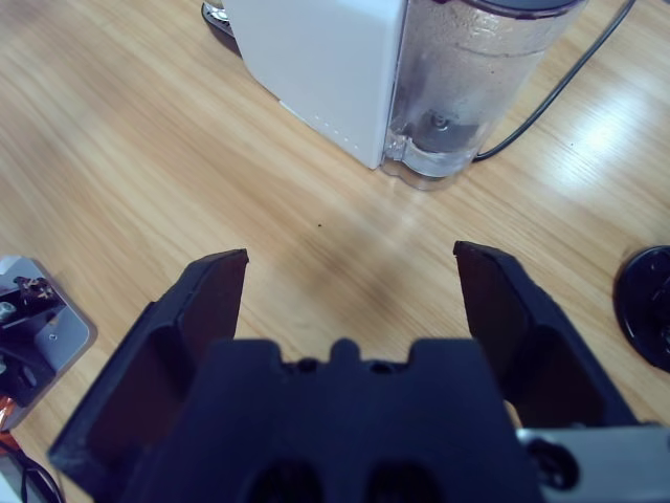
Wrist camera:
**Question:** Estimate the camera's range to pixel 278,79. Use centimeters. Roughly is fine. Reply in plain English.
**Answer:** Pixel 278,79 appears at a camera distance of 28 centimeters.

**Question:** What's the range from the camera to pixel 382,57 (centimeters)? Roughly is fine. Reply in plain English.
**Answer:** From where the picture was taken, pixel 382,57 is about 18 centimeters away.

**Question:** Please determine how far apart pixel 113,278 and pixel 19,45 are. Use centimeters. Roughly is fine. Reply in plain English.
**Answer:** The vector from pixel 113,278 to pixel 19,45 has a length of 35 centimeters.

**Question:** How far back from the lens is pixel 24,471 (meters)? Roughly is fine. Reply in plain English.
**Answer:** The range from the camera to pixel 24,471 is 0.23 meters.

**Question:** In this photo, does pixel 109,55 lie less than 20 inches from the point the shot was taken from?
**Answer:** yes

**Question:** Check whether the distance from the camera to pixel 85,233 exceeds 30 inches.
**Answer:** no

